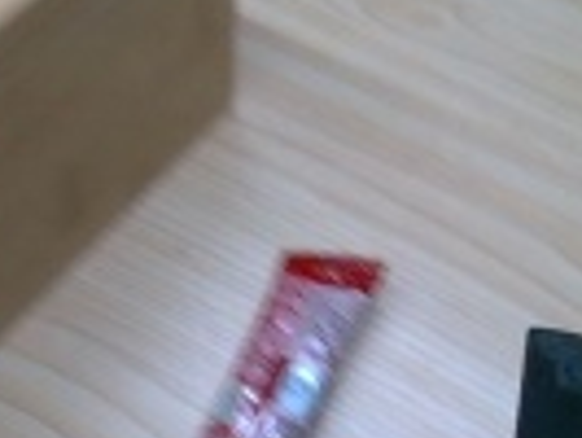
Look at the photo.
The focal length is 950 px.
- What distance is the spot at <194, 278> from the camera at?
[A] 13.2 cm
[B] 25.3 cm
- [B] 25.3 cm
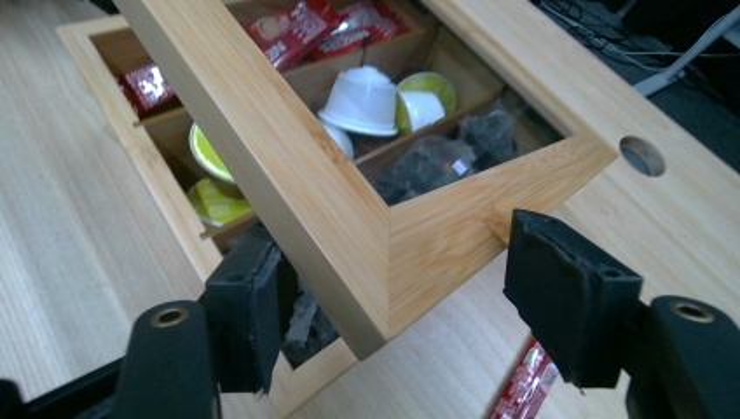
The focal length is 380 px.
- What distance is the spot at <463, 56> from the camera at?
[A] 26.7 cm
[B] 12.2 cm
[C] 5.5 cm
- [A] 26.7 cm
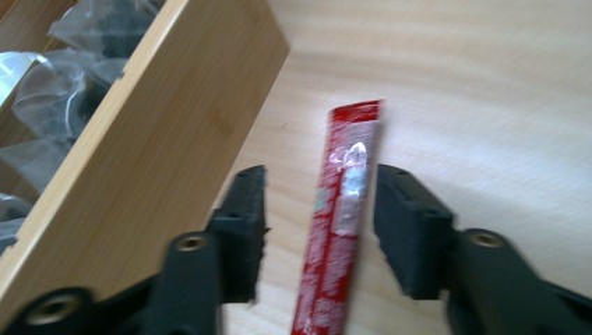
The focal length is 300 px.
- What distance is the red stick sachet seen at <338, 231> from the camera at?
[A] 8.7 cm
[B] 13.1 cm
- [B] 13.1 cm
